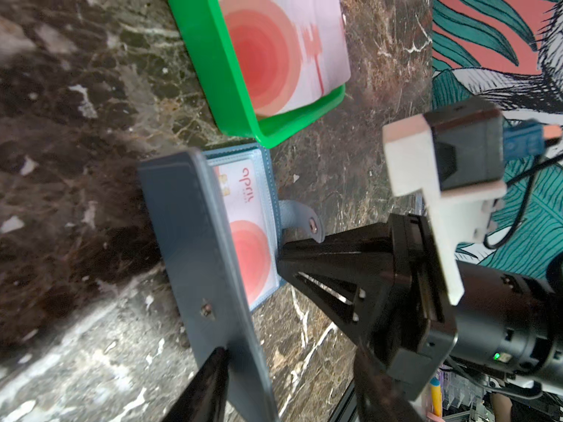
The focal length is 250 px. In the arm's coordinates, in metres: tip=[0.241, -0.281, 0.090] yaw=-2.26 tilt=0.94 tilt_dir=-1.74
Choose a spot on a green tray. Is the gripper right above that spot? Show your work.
Green tray: at (197, 14)
Going straight down, the gripper lands at: (190, 308)
Error right in the picture ~ -0.011 m (as if seen from straight overhead; perspective puts the point's pixel right of the landing spot)
Error up in the picture ~ 0.131 m
Picture right, in the arm's axes = (cos(yaw), sin(yaw)) = (cos(-2.26), sin(-2.26)) = (-0.636, -0.772)
Picture up, in the arm's axes = (-sin(yaw), cos(yaw)) = (0.772, -0.636)
Move = error right * picture right + error up * picture up = -0.011 * (-0.636, -0.772) + 0.131 * (0.772, -0.636) = (0.108, -0.075) m
New position = tip + move = (0.241, -0.281) + (0.108, -0.075) = (0.349, -0.356) m
Length of the move = sqrt(0.108**2 + (-0.075)**2) = 0.131 m
Lined up (within 0.02 m)? 0.131 >= 0.02, so no
